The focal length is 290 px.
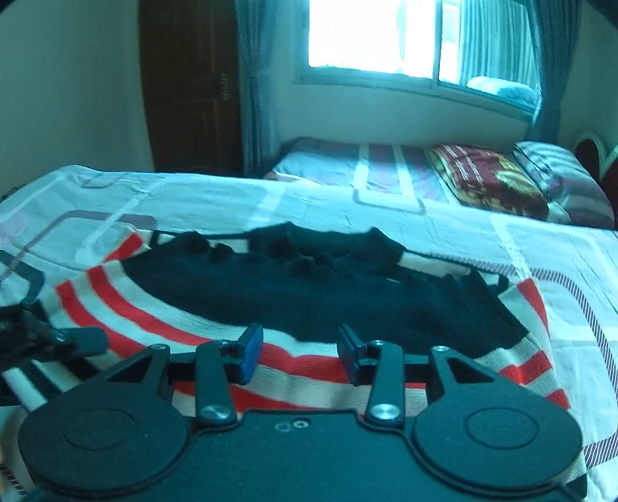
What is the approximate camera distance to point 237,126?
1.76 m

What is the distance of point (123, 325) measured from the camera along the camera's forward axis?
20.0 centimetres

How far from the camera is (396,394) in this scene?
0.215ft

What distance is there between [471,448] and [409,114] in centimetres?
186.7

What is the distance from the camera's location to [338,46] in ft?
4.83

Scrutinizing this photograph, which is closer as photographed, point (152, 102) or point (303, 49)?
point (303, 49)

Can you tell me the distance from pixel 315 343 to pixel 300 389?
0.04m

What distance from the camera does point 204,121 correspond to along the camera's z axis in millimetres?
1766

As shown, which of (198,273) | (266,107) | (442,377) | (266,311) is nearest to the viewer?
(442,377)

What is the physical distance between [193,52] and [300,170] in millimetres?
1284

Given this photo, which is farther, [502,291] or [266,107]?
[266,107]

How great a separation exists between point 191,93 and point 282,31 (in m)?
0.77

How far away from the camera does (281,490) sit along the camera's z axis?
0.122ft

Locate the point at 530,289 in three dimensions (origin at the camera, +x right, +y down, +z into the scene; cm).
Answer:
(22.4, 2.6, 21.7)

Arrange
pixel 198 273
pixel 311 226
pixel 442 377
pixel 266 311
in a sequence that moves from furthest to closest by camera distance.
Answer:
pixel 311 226, pixel 198 273, pixel 266 311, pixel 442 377

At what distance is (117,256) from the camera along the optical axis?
0.26 metres

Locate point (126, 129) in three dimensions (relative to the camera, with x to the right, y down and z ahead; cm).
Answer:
(-133.2, -100.4, 168.1)

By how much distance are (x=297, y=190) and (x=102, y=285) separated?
30.3 centimetres

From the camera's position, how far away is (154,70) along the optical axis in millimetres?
1557

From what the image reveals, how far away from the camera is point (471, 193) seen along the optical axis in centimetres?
103.6

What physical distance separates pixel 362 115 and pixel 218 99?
3.171 ft

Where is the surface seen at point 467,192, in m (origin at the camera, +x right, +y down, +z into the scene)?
(0.690, -0.297, 1.039)
